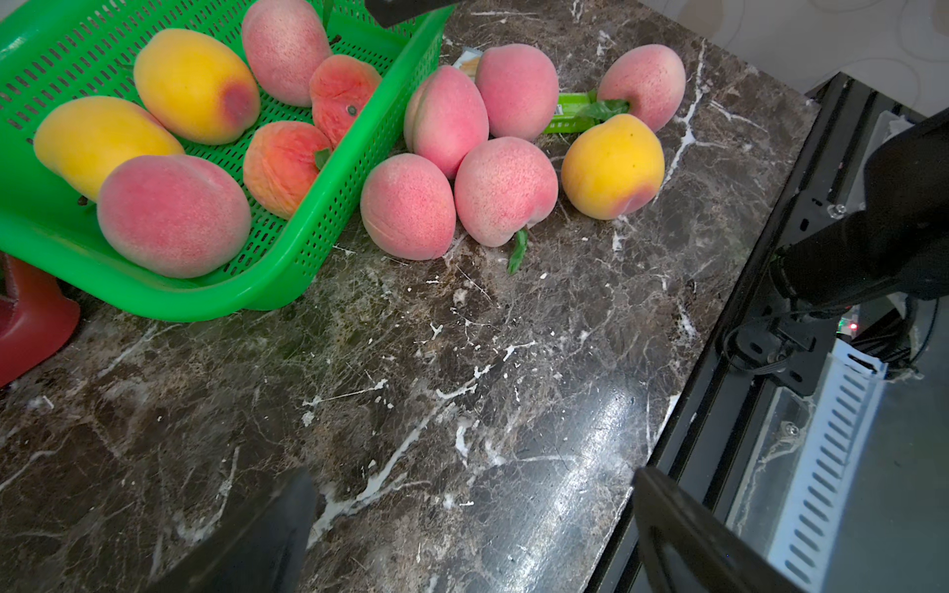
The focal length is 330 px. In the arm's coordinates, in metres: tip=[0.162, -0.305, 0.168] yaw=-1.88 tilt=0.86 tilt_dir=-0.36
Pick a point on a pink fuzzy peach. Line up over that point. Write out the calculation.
Pink fuzzy peach: pixel (644, 79)
Going straight down, the gripper lands at: (457, 456)
Error right in the picture ~ 0.165 m
Error up in the picture ~ 0.298 m
Picture right, in the arm's axes = (cos(yaw), sin(yaw)) = (cos(-1.88), sin(-1.88)) = (-0.304, -0.953)
Picture up, in the arm's axes = (-sin(yaw), cos(yaw)) = (0.953, -0.304)
Move = error right * picture right + error up * picture up = 0.165 * (-0.304, -0.953) + 0.298 * (0.953, -0.304) = (0.234, -0.248) m
New position = tip + move = (0.162, -0.305) + (0.234, -0.248) = (0.396, -0.553) m
Distance to move = sqrt(0.234**2 + (-0.248)**2) = 0.341 m
Lined up already (within 0.02 m)? 0.341 >= 0.02, so no
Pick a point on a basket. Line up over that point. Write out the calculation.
Basket: pixel (107, 33)
Going straight down, the gripper lands at: (457, 456)
Error right in the picture ~ -0.288 m
Error up in the picture ~ 0.292 m
Picture right, in the arm's axes = (cos(yaw), sin(yaw)) = (cos(-1.88), sin(-1.88)) = (-0.304, -0.953)
Picture up, in the arm's axes = (-sin(yaw), cos(yaw)) = (0.953, -0.304)
Move = error right * picture right + error up * picture up = -0.288 * (-0.304, -0.953) + 0.292 * (0.953, -0.304) = (0.366, 0.186) m
New position = tip + move = (0.162, -0.305) + (0.366, 0.186) = (0.528, -0.119) m
Distance to move = sqrt(0.366**2 + 0.186**2) = 0.411 m
Lined up already (within 0.02 m)? 0.411 >= 0.02, so no
